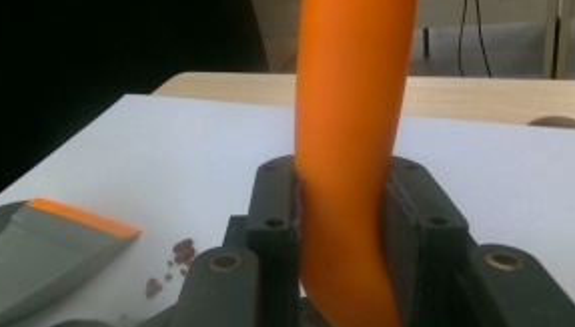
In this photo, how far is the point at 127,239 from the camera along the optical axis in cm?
37.1

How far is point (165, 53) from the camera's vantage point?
1206 mm

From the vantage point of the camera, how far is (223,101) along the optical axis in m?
0.577

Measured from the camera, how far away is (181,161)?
0.457m

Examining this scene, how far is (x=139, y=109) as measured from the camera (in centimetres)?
58.8

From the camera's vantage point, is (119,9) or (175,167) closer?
(175,167)

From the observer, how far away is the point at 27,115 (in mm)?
911

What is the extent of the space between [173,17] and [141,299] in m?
1.056

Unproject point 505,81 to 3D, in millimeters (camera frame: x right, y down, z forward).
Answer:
(220, -83, 432)

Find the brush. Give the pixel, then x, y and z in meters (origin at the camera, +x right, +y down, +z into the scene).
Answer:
(355,127), at (0.013, -0.007, 0.082)

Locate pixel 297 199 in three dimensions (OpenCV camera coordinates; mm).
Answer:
(2, 7, 84)

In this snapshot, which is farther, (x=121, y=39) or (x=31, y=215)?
(x=121, y=39)

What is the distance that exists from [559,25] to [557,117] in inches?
43.93

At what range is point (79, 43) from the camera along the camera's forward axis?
3.313 feet

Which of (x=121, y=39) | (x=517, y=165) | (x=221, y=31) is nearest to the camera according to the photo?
(x=517, y=165)

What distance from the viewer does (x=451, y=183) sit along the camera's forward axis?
0.322m

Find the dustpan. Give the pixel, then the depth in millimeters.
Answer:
(3,261), 407 millimeters

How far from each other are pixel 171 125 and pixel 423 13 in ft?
3.709

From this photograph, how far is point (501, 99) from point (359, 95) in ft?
1.266
